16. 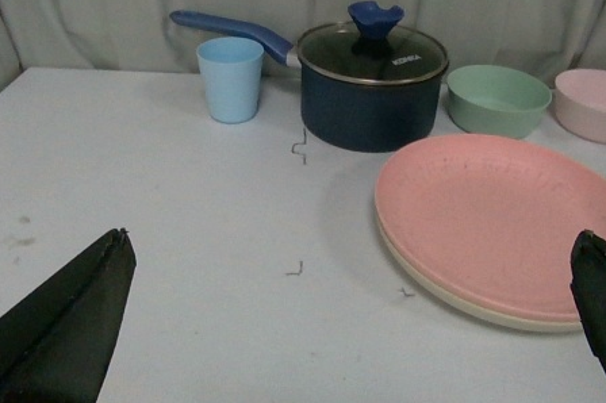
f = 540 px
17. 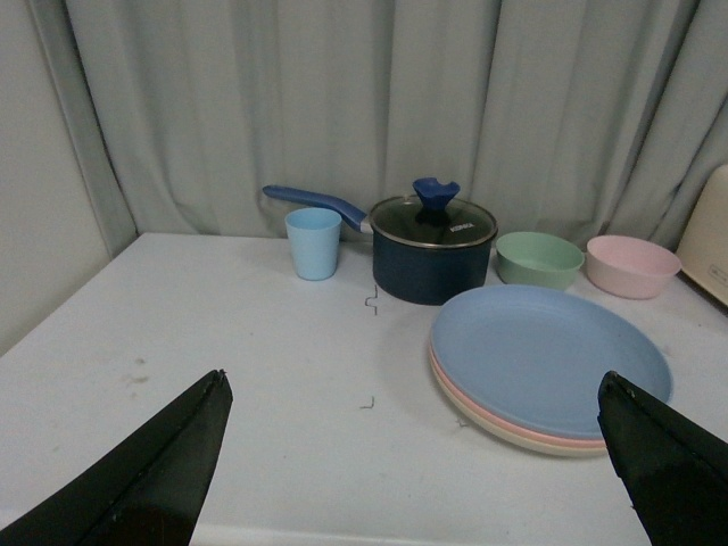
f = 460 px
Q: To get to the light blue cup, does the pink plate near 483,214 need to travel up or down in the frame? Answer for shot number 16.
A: Up
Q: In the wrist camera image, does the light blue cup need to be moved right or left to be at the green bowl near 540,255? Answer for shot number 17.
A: Right
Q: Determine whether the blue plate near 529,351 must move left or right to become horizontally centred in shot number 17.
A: Left
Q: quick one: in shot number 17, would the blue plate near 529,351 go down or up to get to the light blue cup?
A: Up
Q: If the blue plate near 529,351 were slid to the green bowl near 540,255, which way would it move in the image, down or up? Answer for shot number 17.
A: Up
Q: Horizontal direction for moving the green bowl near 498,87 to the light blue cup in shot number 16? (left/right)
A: Left
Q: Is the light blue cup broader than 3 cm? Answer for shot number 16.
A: Yes
